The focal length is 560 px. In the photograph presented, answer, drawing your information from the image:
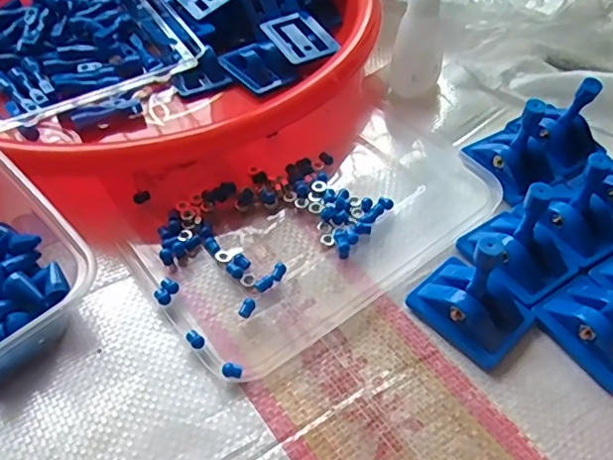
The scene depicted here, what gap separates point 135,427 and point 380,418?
0.09 meters

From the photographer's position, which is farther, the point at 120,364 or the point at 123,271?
the point at 123,271

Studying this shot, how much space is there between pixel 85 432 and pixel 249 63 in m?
0.22

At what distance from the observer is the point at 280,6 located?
36.8cm

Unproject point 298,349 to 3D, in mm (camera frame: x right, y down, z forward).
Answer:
(-3, 49, 228)

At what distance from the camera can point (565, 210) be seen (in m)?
0.26

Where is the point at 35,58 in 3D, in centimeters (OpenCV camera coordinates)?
(-16.6, -10.5, 34.2)

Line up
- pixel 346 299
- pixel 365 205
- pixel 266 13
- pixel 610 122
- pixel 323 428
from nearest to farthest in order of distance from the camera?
pixel 323 428 < pixel 346 299 < pixel 365 205 < pixel 610 122 < pixel 266 13

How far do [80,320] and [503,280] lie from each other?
0.18 metres

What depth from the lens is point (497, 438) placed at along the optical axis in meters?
0.20

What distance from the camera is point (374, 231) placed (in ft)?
0.87

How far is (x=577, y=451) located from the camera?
0.664ft

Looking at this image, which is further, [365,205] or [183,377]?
[365,205]

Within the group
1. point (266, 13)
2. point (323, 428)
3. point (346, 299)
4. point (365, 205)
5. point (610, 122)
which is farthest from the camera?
point (266, 13)

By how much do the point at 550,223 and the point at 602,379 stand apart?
0.07m

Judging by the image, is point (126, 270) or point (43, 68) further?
point (43, 68)

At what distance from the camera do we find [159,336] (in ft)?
0.76

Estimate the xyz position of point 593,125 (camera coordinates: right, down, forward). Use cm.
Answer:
(16.4, -6.0, 31.9)

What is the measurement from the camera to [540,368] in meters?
0.22

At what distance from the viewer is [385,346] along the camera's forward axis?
0.23 metres

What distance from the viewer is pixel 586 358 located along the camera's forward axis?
0.724 feet

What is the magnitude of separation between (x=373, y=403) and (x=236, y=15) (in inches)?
10.72
